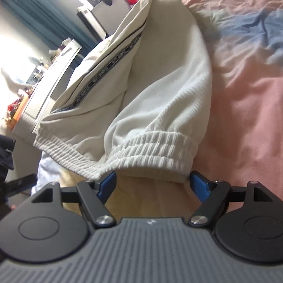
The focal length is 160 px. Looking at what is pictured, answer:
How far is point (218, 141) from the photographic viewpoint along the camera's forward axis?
0.549 feet

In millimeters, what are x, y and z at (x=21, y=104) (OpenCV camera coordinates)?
(-1038, -305, 1096)

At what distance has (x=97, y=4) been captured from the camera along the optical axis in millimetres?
1347

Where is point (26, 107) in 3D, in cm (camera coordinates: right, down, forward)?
(-95.8, -27.0, 107.4)

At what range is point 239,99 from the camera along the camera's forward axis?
0.571 ft

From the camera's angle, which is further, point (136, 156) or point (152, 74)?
point (152, 74)

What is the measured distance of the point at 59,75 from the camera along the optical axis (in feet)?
4.54

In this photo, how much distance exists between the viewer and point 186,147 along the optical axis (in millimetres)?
135

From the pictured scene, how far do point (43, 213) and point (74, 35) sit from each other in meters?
2.28

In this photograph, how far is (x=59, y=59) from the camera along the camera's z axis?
4.575 feet

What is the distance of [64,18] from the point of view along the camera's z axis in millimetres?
1457

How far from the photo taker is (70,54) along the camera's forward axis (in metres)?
1.52

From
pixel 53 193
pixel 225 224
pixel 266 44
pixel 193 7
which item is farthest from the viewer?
pixel 193 7

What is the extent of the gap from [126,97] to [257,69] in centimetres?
22.7

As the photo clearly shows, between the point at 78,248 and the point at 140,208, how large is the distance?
6.09 inches

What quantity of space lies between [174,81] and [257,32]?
0.21m

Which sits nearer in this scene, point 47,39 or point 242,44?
point 242,44
